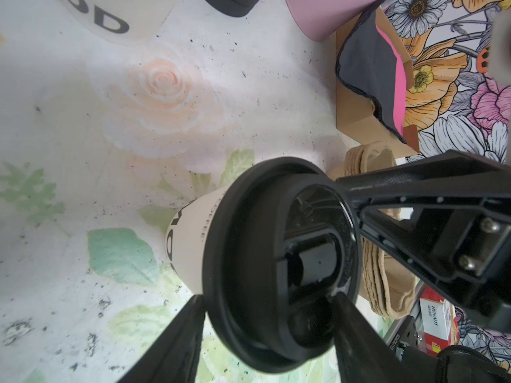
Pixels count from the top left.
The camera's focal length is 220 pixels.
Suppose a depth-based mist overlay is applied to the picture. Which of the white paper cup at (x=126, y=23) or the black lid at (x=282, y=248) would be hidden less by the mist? the black lid
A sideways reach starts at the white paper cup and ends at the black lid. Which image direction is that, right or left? right
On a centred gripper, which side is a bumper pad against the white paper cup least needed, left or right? right
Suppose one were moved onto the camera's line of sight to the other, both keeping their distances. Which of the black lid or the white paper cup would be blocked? the white paper cup
